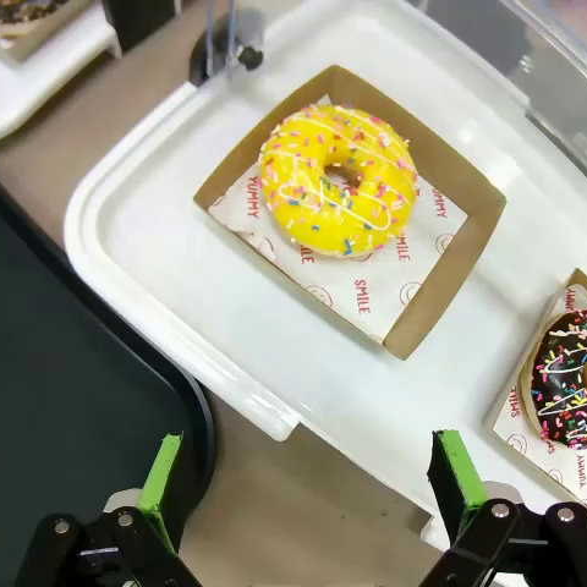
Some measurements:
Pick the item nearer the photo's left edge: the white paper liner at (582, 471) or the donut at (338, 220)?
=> The donut.
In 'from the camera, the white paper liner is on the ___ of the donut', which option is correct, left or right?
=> Right.
